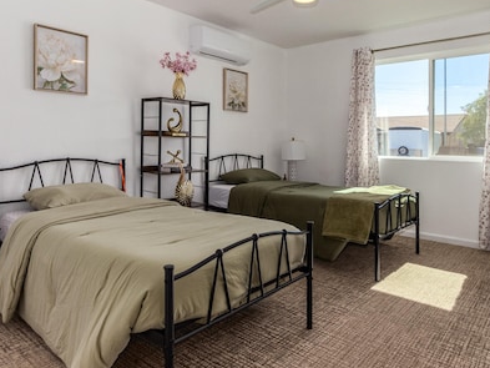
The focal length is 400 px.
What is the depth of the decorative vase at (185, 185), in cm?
404.7
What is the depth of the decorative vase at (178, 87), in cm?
415.6
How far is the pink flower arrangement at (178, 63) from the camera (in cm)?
415.6
